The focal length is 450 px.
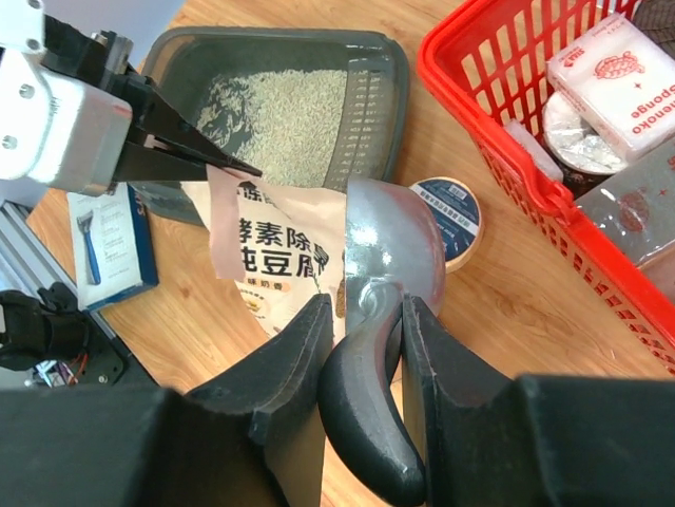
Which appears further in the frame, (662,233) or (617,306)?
(617,306)

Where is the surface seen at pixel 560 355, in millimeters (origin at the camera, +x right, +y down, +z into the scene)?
(230, 105, 452)

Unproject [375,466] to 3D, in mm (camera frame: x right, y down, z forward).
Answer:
(7, 41, 86)

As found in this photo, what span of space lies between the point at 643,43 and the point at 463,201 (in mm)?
208

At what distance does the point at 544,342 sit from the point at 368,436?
0.429 meters

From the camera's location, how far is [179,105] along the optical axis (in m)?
0.665

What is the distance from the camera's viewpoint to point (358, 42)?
1.699 ft

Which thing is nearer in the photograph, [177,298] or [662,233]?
[662,233]

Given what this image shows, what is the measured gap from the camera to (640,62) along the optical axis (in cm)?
34.3

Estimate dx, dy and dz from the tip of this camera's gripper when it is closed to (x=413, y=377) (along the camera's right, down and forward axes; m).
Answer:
(0.012, 0.008, -0.058)

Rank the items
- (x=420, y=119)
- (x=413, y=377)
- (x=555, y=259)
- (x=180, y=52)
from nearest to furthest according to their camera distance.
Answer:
(x=413, y=377) → (x=555, y=259) → (x=420, y=119) → (x=180, y=52)

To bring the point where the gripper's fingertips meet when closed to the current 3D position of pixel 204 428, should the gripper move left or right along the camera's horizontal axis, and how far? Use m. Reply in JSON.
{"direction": "left", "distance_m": 0.016}

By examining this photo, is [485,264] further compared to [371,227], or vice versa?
[485,264]

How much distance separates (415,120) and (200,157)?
1.134 feet

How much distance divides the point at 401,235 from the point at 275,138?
48.9 centimetres

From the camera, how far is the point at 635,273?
0.239 metres

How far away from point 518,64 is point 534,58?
0.052 feet

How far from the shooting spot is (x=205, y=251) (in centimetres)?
63.9

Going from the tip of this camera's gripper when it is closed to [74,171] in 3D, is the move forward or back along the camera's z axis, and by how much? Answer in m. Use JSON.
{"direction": "forward", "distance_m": 0.029}

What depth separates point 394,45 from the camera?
51.7 centimetres

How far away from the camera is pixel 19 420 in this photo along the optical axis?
3.4 cm

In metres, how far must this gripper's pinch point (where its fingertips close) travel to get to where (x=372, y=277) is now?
0.021

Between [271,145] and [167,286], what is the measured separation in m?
0.247

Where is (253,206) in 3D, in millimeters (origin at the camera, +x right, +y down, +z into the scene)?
(-54, -31, 298)

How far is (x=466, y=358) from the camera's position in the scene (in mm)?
89

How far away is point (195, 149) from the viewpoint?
0.281 m

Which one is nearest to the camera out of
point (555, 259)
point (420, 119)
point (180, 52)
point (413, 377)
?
point (413, 377)
